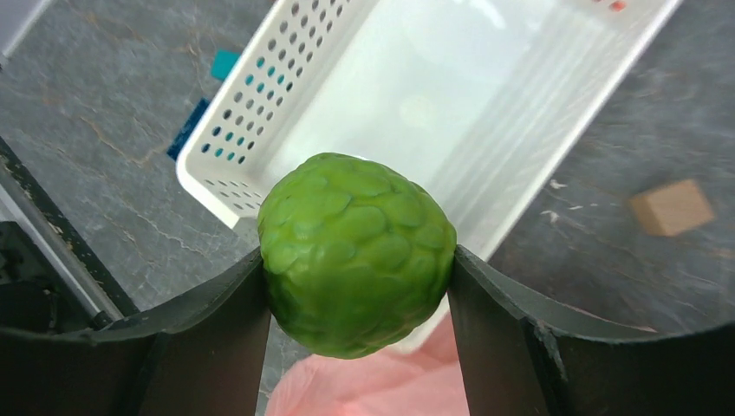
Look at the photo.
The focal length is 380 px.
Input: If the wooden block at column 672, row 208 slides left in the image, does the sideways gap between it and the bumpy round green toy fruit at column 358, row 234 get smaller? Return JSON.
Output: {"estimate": "yes"}
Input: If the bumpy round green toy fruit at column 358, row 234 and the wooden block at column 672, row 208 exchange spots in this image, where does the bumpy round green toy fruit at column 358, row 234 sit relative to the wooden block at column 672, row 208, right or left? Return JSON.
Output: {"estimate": "right"}
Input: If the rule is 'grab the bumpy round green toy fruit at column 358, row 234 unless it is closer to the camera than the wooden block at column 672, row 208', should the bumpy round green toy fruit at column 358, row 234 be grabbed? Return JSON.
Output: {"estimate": "no"}
